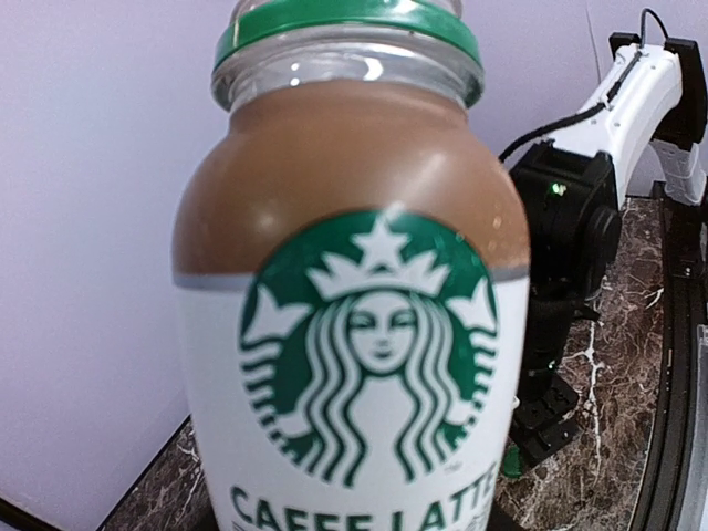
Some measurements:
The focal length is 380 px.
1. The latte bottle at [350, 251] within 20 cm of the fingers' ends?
yes
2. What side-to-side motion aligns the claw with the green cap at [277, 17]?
1.4 cm left
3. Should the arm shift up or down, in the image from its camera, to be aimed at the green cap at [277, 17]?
up
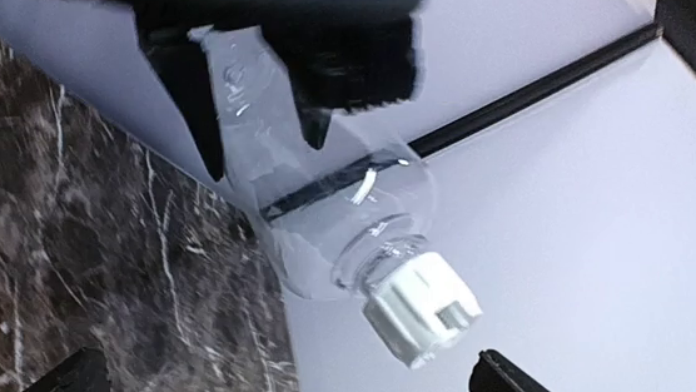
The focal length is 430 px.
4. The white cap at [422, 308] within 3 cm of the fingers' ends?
no
